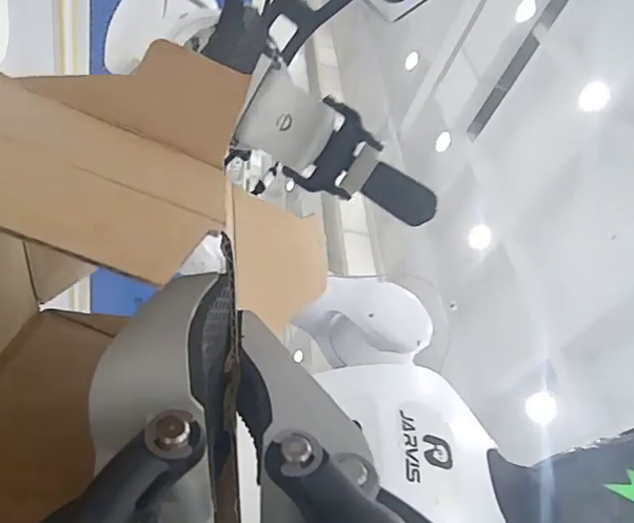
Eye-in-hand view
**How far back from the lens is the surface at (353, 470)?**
8.4 cm

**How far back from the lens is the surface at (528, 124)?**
552.2 cm

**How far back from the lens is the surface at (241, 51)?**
31.3 cm

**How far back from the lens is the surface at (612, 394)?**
447.9 cm

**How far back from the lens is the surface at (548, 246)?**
518.9 cm

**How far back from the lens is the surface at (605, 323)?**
468.2 cm

